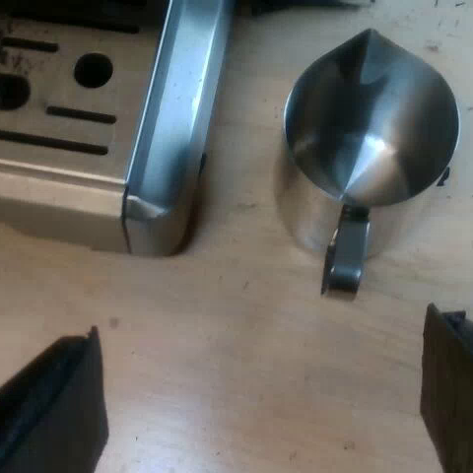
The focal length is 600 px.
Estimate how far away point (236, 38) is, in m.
0.366
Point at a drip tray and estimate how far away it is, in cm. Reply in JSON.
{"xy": [34, 127], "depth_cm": 28.9}
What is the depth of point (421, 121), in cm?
26.7
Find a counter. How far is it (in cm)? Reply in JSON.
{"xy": [222, 346], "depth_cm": 31.7}
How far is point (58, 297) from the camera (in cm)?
32.6
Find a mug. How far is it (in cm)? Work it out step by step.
Position in the image: (370, 127)
Edge pixels: (300, 242), (416, 56)
Size in the image = √((416 - 300)² + (242 - 56)²) = 219 px
True size ≈ 11.0 cm
Depth = focal length × true size / size in the image = 600 × 11.0 / 219 = 30.1 cm
